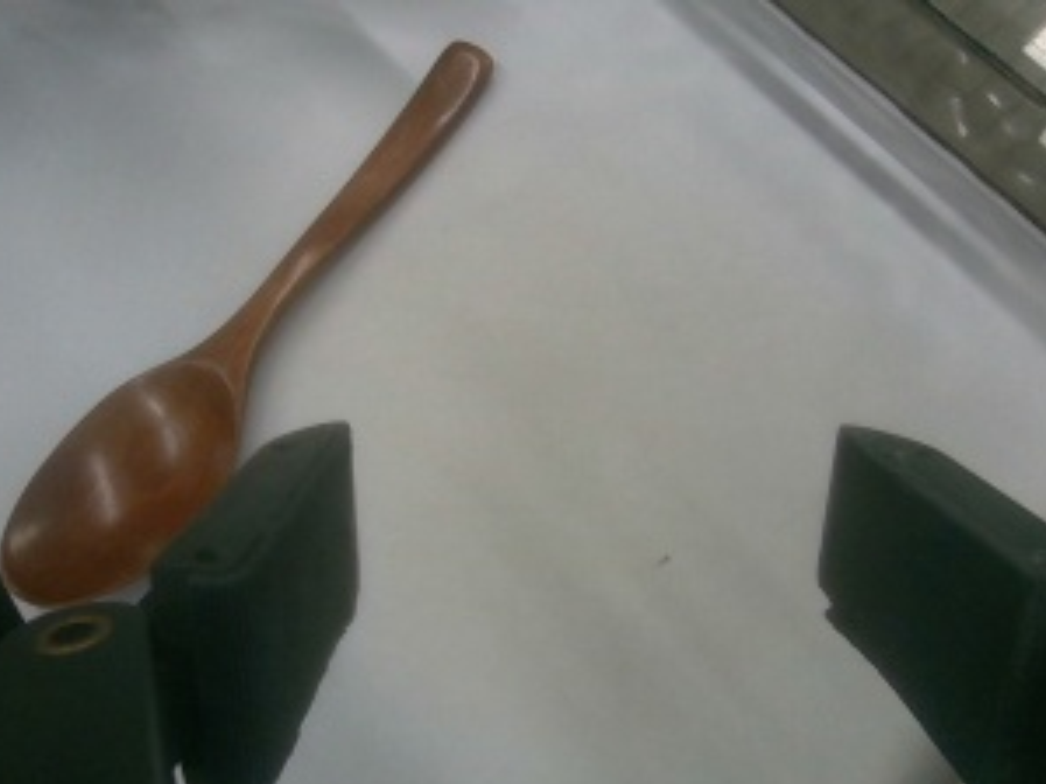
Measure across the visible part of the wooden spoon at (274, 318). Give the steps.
True size ≈ 17.4 cm
Endpoints: (23, 595), (482, 90)
Size in the image = √((482 - 23)² + (595 - 90)²) = 682 px
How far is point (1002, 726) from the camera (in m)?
0.069
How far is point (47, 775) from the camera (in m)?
0.050
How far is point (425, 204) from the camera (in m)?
0.211
